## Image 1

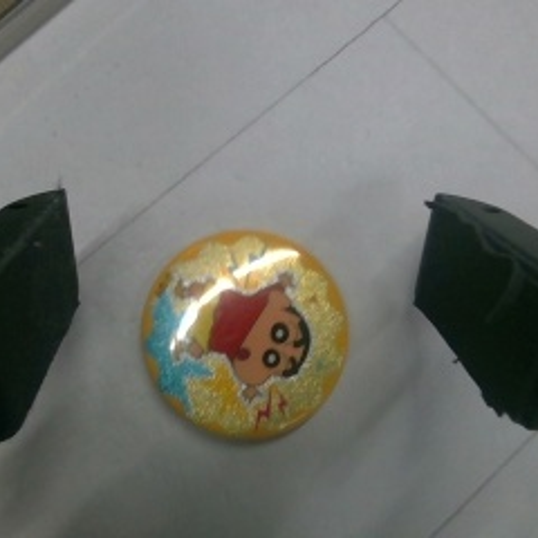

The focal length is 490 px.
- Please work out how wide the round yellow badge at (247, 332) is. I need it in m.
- The round yellow badge at (247, 332): about 0.043m.
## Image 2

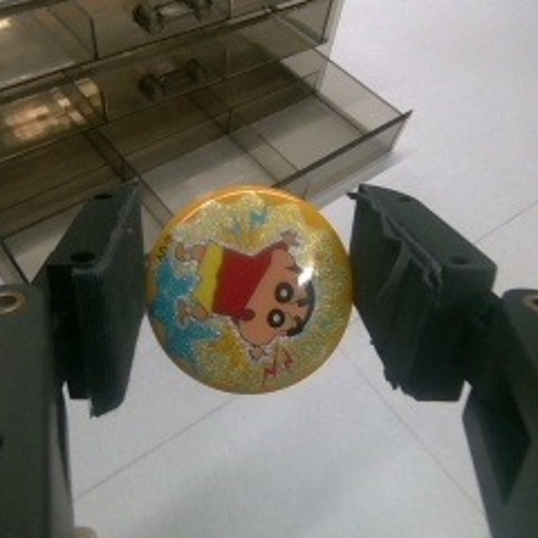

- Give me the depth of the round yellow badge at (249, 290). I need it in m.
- 0.103m or so.
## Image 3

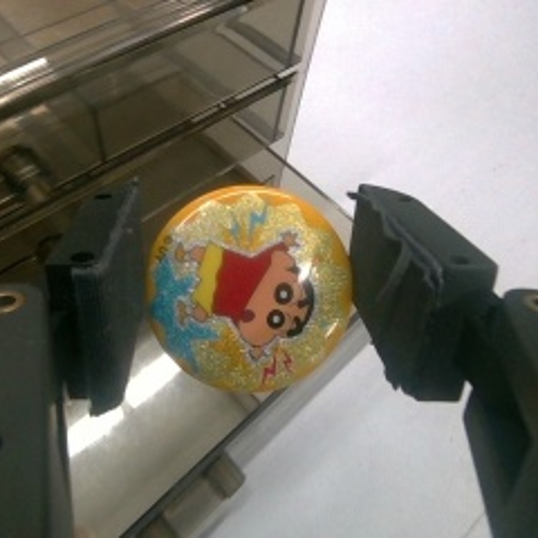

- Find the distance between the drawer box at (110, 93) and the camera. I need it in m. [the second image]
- It's about 0.224m away.
